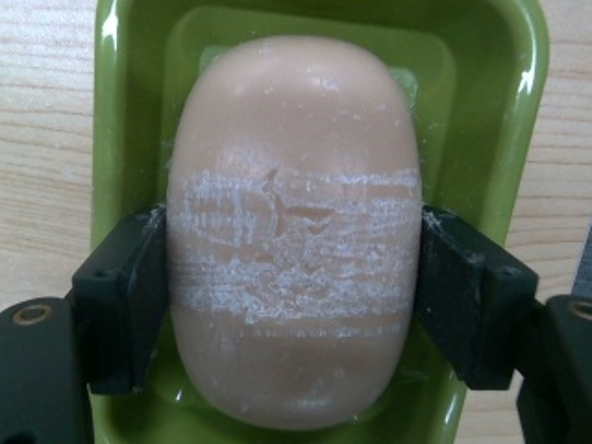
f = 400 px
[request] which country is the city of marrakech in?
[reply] marrakech is in morocco.
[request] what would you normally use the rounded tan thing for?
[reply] washing hands or body
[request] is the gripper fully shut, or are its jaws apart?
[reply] jaws apart, around the bar
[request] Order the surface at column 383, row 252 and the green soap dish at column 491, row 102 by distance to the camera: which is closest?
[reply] The surface at column 383, row 252.
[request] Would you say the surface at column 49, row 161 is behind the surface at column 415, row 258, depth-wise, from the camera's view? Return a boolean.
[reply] True
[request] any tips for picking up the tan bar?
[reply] grip its sides gently, it could slip
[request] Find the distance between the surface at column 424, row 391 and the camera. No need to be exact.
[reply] 4 inches.
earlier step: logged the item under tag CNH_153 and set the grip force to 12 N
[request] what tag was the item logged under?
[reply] CNH_153
